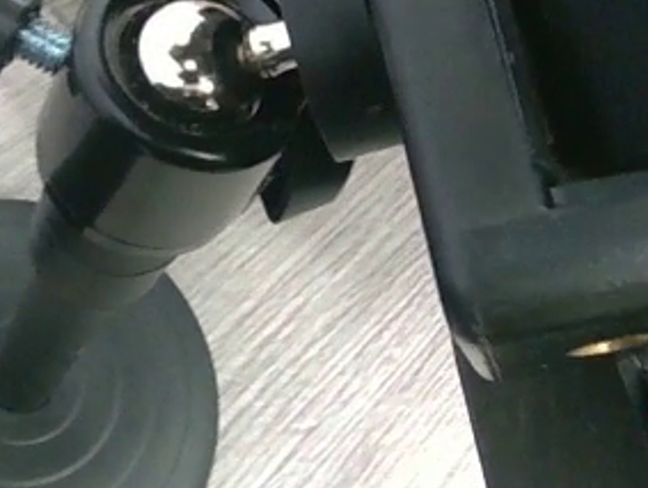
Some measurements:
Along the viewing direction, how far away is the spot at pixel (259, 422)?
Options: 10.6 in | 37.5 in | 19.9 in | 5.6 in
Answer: 10.6 in
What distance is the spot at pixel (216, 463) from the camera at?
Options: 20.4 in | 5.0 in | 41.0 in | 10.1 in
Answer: 10.1 in
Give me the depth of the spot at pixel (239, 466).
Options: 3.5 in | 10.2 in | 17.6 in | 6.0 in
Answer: 10.2 in
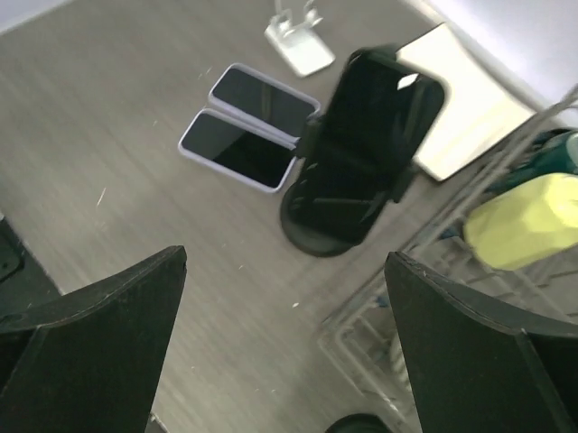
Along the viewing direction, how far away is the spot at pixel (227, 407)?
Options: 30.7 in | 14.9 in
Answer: 14.9 in
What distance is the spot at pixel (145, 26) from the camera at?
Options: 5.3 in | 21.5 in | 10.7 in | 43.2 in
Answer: 21.5 in
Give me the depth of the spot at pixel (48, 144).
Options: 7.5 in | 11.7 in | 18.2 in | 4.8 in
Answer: 18.2 in
